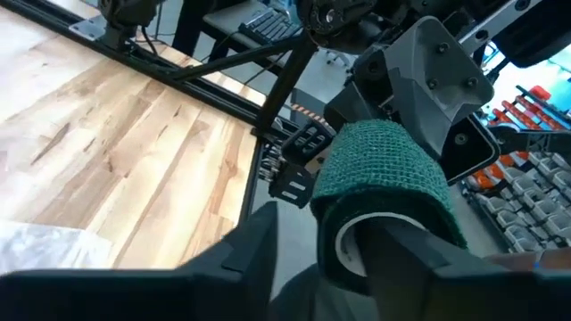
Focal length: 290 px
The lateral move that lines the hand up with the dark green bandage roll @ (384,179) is 1.9 cm right.
